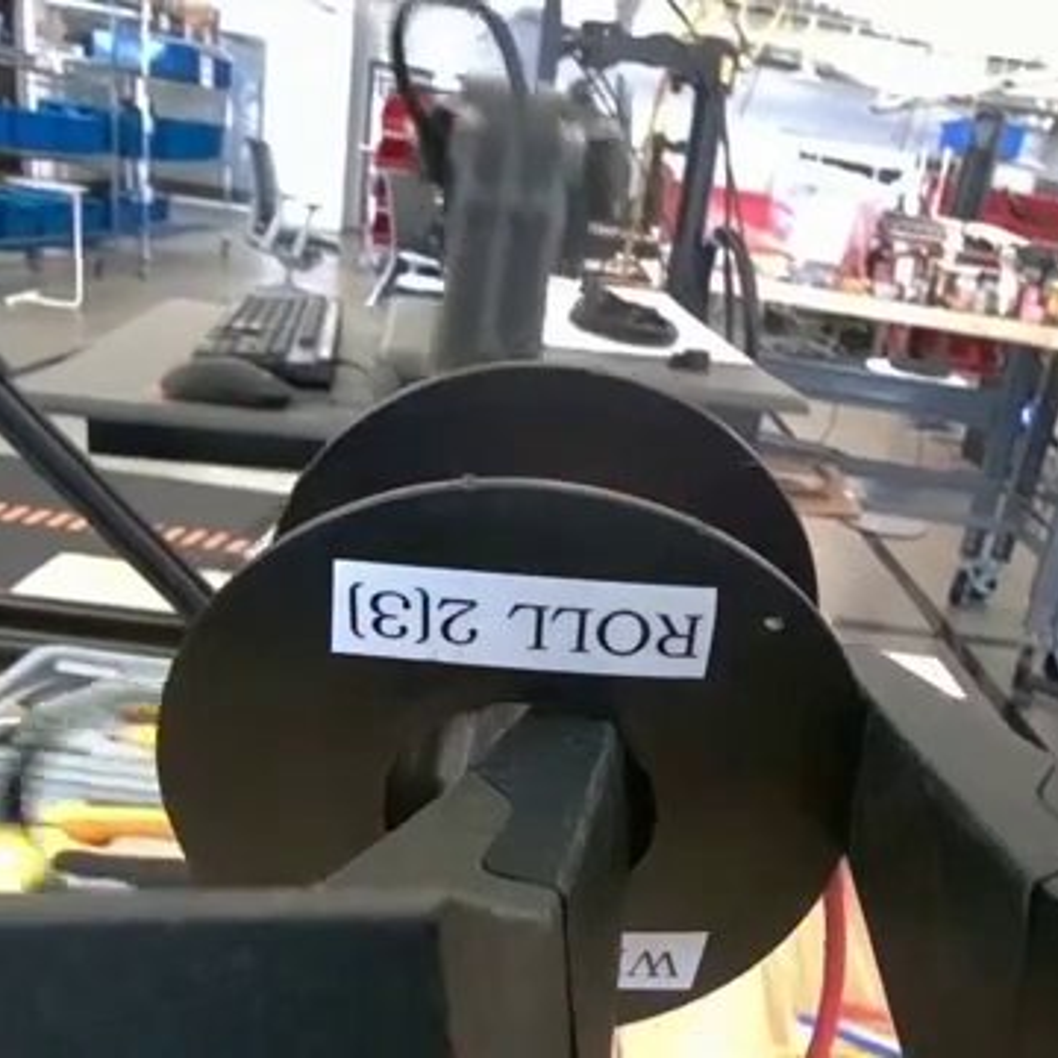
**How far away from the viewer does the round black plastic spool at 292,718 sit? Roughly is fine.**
Somewhere near 9 centimeters.

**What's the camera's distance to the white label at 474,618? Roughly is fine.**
The white label at 474,618 sits about 9 centimeters away.

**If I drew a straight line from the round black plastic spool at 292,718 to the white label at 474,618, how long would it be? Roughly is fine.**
Close to 2 centimeters.

